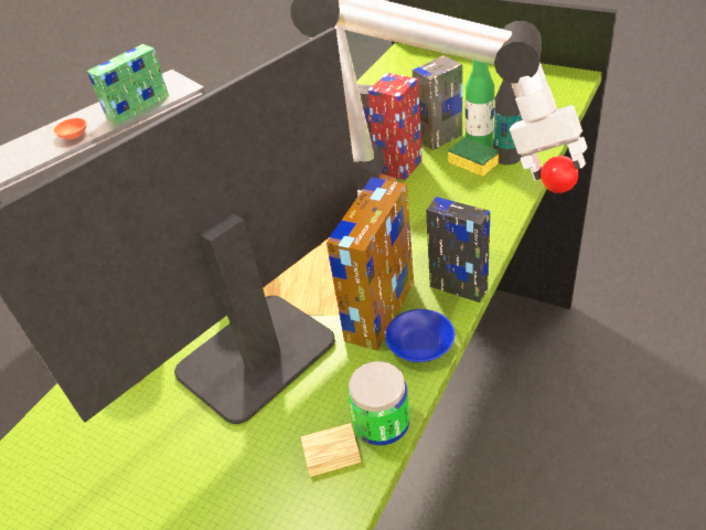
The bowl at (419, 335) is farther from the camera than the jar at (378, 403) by 197 mm.
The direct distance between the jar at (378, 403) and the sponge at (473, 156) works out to 672 mm.
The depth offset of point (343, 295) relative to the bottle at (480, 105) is -354 mm.
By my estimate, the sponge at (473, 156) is 1388 mm from the camera.
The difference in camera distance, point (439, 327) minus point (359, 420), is 164 mm.
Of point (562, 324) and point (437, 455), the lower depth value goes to point (437, 455).
